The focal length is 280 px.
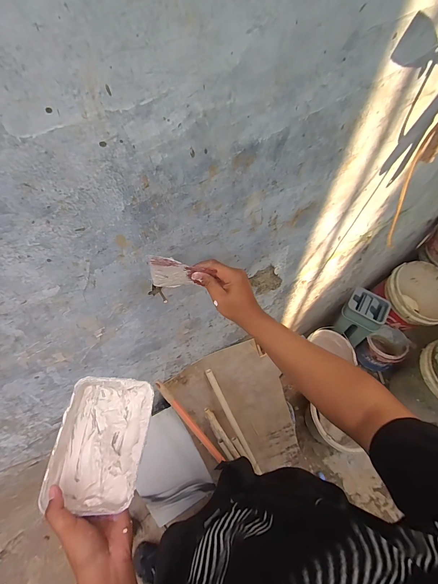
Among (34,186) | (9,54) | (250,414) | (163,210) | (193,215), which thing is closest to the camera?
(9,54)

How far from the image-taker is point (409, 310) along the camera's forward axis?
1.376 metres

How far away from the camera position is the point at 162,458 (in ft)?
3.765

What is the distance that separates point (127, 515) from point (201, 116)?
1.737 ft

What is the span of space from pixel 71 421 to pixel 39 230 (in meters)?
0.275

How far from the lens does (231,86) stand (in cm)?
33.6

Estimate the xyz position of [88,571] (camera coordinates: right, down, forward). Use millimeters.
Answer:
(-153, 329, 333)

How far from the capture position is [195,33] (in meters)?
0.275

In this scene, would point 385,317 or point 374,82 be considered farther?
point 385,317

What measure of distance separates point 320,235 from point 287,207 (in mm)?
259

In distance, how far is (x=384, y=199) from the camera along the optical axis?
898mm

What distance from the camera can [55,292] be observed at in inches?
16.25

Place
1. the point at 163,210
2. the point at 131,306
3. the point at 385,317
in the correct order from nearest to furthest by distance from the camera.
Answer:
the point at 163,210
the point at 131,306
the point at 385,317

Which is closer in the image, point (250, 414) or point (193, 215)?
point (193, 215)

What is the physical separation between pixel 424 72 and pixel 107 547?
0.919 m

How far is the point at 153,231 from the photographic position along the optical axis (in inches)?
17.06

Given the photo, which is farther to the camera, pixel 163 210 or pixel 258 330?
pixel 258 330

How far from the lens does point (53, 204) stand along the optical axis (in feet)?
1.044

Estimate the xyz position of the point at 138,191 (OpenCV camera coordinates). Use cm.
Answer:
(-10.4, -13.0, 36.7)

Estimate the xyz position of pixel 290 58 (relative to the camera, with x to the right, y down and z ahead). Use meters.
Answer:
(0.090, -0.292, 0.355)

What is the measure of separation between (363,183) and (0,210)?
76.1cm

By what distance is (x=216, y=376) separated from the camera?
1.024m

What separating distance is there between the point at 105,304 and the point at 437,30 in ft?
2.395
